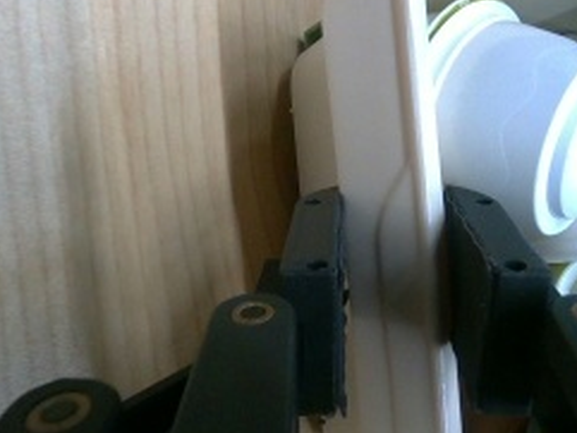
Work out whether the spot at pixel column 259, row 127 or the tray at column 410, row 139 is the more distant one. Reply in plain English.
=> The spot at pixel column 259, row 127 is more distant.
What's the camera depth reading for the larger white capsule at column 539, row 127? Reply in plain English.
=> Maybe 9.2 cm.
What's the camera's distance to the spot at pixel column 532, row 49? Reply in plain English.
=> 10.1 cm, roughly.
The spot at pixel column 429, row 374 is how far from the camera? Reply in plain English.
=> About 8.9 cm from the camera.
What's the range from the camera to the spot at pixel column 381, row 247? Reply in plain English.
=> Somewhere near 9.3 cm.
